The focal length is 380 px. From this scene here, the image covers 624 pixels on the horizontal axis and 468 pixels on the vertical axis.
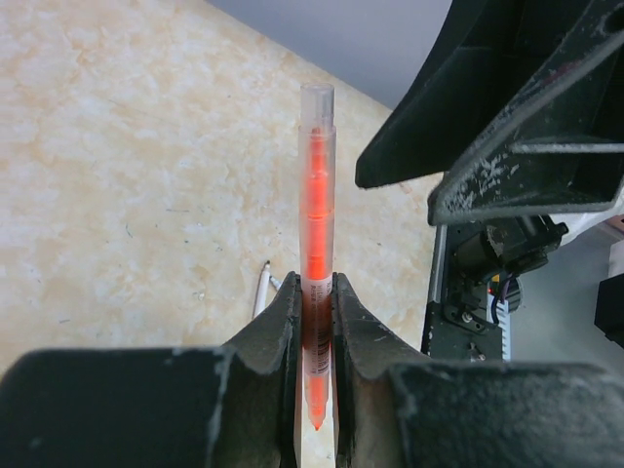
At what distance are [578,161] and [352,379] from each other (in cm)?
13.5

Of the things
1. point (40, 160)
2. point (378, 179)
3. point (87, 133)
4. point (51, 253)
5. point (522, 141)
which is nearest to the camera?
point (522, 141)

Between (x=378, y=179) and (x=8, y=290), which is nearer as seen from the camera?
(x=378, y=179)

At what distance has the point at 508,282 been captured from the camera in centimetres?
55.3

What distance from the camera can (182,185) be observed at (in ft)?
1.441

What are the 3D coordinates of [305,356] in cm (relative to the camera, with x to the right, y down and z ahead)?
(-0.4, 4.1, 12.9)

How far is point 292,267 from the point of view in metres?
0.448

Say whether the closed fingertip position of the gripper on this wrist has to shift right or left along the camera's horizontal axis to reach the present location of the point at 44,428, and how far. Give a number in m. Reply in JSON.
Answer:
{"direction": "left", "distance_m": 0.023}

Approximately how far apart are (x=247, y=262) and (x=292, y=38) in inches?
17.09

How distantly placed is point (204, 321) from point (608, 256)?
0.750m

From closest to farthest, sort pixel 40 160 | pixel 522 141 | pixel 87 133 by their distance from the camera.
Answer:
pixel 522 141
pixel 40 160
pixel 87 133

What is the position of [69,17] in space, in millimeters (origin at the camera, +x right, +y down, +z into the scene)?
(-320, -281, 487)

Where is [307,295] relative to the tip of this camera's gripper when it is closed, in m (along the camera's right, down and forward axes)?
(-0.004, 0.000, -0.032)

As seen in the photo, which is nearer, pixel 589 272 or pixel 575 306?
pixel 575 306

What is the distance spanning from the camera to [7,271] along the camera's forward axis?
332 mm

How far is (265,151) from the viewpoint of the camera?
0.513 meters

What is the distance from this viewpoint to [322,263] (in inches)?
4.33

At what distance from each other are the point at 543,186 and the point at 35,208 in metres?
0.422

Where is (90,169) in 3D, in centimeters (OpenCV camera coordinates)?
(-24.3, -7.0, 40.4)

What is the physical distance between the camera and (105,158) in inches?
16.42

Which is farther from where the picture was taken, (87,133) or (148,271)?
(87,133)

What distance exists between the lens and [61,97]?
43.0cm

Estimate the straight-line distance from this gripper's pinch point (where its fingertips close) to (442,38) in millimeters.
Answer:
113

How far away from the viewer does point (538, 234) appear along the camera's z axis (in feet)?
1.402

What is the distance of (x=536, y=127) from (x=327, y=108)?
0.077 metres

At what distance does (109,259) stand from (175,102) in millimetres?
230

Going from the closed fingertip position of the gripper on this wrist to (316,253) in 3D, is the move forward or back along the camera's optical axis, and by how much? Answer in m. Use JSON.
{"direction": "back", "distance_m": 0.041}
